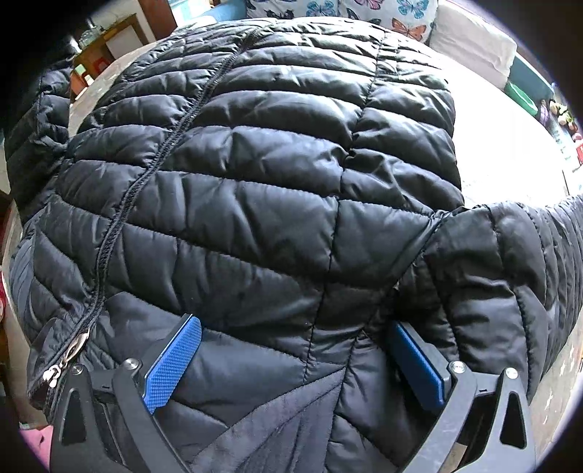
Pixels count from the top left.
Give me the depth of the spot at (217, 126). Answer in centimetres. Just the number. 16.6
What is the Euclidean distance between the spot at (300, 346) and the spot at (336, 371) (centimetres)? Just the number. 2.8
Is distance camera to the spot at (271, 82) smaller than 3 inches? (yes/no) no
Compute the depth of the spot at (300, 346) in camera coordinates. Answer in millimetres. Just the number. 131
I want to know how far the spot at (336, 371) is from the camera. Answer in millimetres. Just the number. 125
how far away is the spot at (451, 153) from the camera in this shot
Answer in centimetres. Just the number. 13.9
